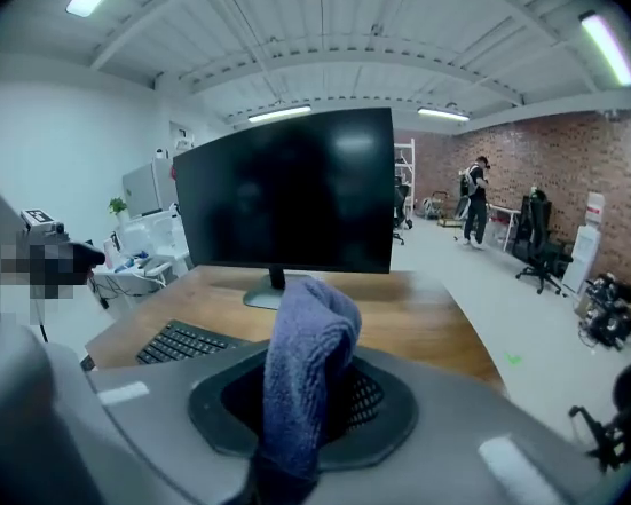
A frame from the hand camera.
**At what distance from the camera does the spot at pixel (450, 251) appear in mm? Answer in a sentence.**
It's 2435mm away.

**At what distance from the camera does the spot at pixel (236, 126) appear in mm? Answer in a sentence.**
It's 2980mm away.

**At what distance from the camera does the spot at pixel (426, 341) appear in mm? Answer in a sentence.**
It's 285mm away.

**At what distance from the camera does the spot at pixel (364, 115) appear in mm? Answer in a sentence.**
It's 286mm away.

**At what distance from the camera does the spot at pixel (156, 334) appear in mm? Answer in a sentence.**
It's 321mm away.

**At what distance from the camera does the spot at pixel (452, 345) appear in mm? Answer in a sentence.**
It's 262mm away.

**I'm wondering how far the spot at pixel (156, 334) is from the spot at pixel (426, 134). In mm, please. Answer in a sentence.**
My estimate is 5663mm.

